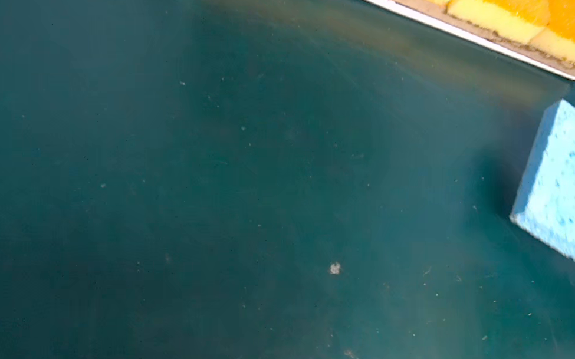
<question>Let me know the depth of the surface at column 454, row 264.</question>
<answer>210 millimeters</answer>
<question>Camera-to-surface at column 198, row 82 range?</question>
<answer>187 millimeters</answer>
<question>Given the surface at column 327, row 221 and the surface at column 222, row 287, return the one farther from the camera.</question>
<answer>the surface at column 327, row 221</answer>
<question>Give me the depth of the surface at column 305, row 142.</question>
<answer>198 millimeters</answer>
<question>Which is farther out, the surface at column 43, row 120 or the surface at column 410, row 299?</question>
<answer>the surface at column 410, row 299</answer>
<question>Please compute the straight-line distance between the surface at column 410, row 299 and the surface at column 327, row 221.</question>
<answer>58 millimeters</answer>
